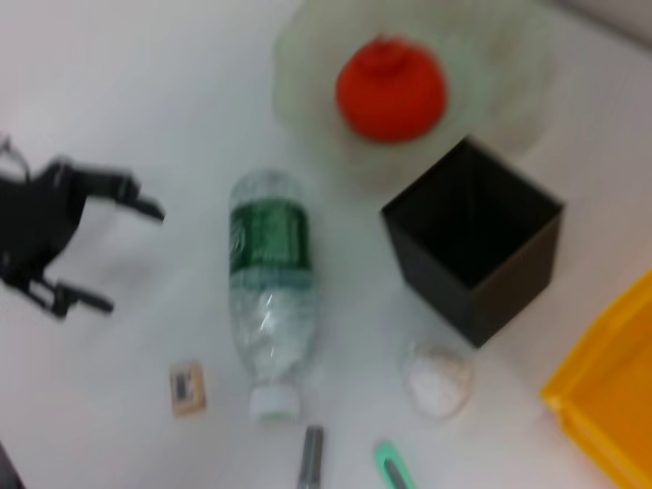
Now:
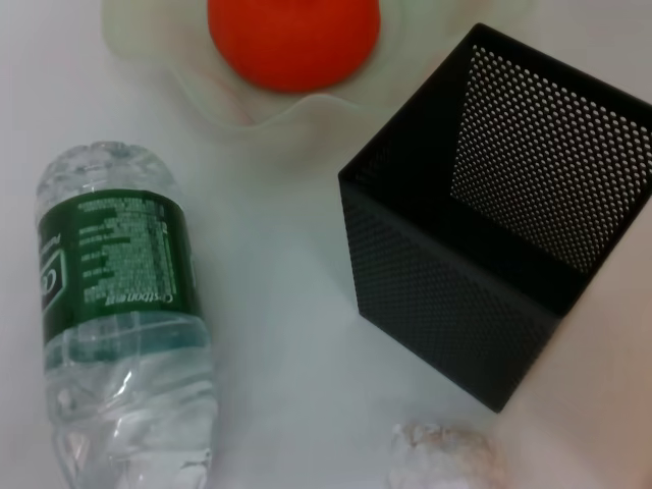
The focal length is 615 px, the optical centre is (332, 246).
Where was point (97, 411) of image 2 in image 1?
[253, 313]
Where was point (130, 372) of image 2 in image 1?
[271, 296]
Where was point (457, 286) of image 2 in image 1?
[432, 272]
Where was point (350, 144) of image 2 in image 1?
[416, 177]
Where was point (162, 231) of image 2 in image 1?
[294, 224]
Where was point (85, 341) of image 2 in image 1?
[250, 278]
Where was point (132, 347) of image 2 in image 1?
[274, 284]
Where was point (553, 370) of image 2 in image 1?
[512, 331]
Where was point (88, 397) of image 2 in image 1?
[249, 306]
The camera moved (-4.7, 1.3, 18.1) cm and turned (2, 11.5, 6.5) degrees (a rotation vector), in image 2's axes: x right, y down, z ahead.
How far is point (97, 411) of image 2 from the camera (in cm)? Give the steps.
Same point in image 1: (253, 313)
Lens distortion: small
With the camera's turn undone = (253, 313) rotated by (-2, -11.5, -6.5) degrees = (132, 355)
Disparity in y = 355 − 411 = -56 px
Pixels from centre = 355 − 246 = 109 px
Depth = (focal length × move down − pixels from centre × move ahead) ÷ disparity = (615 × 1.3 − 109 × 18.1) ÷ (-56) = (799.5 − 1972.9) ÷ (-56) = -1173.4 ÷ (-56) = 21.0 cm
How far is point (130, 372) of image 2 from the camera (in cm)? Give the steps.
Same point in image 1: (271, 296)
Lens distortion: small
With the camera's turn undone = (271, 296) rotated by (-2, -11.5, -6.5) degrees = (150, 334)
Disparity in y = 334 − 372 = -38 px
Pixels from centre = 334 − 246 = 88 px
Depth = (focal length × move down − pixels from centre × move ahead) ÷ disparity = (615 × 1.3 − 88 × 18.1) ÷ (-38) = (799.5 − 1592.8) ÷ (-38) = -793.3 ÷ (-38) = 20.9 cm
